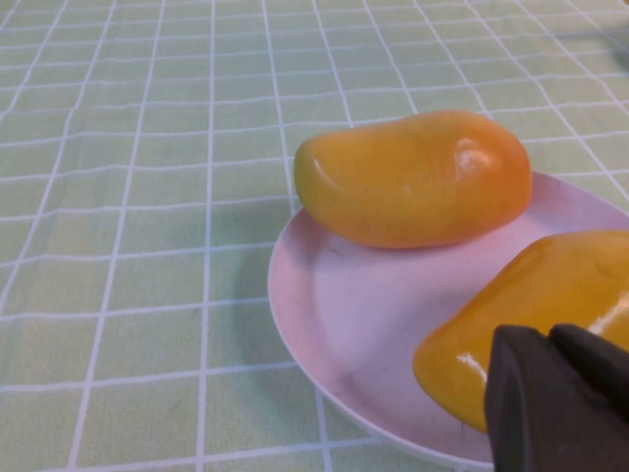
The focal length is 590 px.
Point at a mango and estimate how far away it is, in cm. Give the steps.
Pixel: (444, 176)
Edges: (303, 205), (528, 160)
Apparent size = √((528 - 303)² + (205 - 160)²) = 229 px
True size ≈ 10.8 cm
Distance from the camera = focal length × true size / apparent size = 590 × 10.8 / 229 = 27.8 cm
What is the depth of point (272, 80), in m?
0.456
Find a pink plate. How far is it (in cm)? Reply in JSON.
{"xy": [355, 307], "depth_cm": 27.9}
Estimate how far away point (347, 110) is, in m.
0.418
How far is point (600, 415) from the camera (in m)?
0.080
